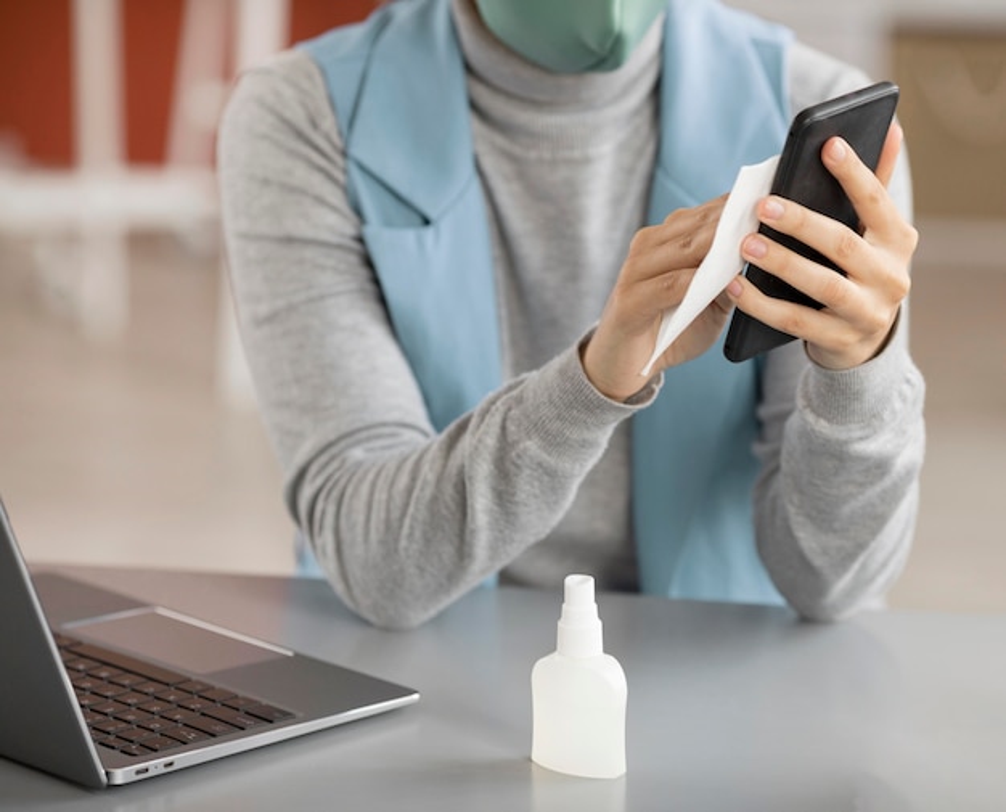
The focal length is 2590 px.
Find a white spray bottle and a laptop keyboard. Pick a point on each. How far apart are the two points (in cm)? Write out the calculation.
White spray bottle: at (579, 693), depth ≈ 117.2 cm
Laptop keyboard: at (153, 701), depth ≈ 125.5 cm
Gap across the image ≈ 20.5 cm
Depth gap = 125.5 − 117.2 = 8.3 cm
Distance = √(gap across the image² + depth gap²) = √(20.5² + 8.3²) = 22.1 cm
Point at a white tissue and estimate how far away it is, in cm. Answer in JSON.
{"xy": [719, 253], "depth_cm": 119.2}
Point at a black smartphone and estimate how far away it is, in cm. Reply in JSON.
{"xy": [813, 195], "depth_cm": 124.9}
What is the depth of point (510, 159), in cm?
166.0
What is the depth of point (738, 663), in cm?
135.8
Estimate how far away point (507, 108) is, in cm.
164.7
